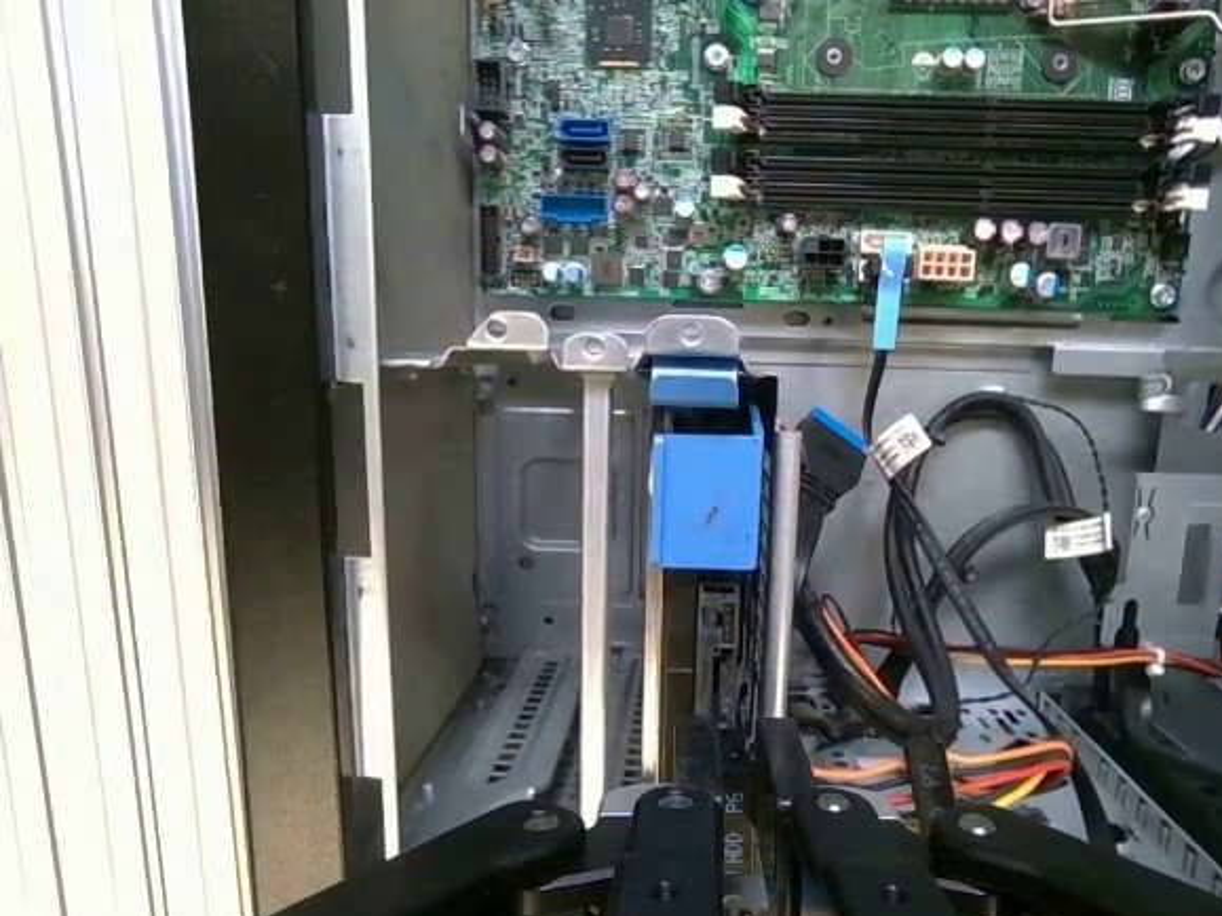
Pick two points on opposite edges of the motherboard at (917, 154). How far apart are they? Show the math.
Actual span ~ 23.5 cm
Edge pixels: (473, 143), (1192, 161)
Span in the image = sqrt((1192 - 473)**2 + (161 - 143)**2) = 719 px
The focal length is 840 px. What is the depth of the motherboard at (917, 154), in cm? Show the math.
Distance from the camera = focal length * actual span / span in the image = 840 * 23.5 / 719 = 27.5 cm
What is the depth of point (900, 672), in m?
0.30
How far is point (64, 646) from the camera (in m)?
0.34
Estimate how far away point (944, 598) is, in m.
0.32
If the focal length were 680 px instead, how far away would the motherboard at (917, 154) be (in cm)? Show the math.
Distance from the camera = focal length * actual span / span in the image = 680 * 23.5 / 719 = 22.2 cm
